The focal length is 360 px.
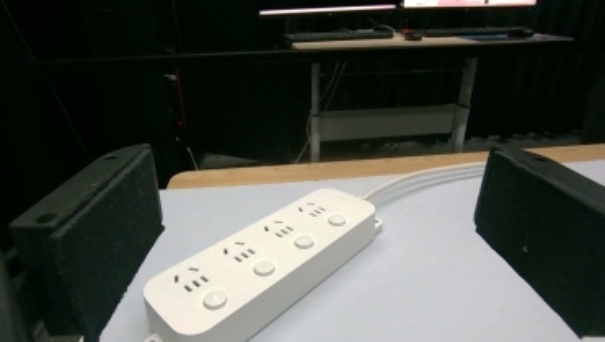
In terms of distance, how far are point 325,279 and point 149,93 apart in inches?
53.12

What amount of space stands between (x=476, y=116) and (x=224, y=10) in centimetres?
175.9

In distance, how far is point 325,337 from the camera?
9.21 inches

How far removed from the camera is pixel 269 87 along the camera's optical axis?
1.978m

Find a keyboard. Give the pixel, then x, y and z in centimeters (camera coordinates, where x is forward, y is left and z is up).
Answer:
[338, 35], at (150.2, -15.0, 57.3)

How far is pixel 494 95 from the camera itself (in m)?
2.373

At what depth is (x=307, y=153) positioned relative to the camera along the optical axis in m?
2.177

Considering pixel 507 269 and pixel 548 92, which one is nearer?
pixel 507 269

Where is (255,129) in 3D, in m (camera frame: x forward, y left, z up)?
(2.104, 0.282, 0.246)

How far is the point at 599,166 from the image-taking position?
475 millimetres

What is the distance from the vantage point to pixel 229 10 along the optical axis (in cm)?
187.5

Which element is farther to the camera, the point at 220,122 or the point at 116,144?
the point at 220,122

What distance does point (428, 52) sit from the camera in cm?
113.4

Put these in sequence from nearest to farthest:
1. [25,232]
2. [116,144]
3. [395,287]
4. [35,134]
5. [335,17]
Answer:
[25,232] → [395,287] → [35,134] → [116,144] → [335,17]

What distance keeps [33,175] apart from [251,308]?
1.230m

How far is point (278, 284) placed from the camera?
0.782ft

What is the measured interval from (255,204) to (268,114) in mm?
1698

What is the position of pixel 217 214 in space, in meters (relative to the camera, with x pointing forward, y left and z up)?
(0.380, 0.092, -0.047)
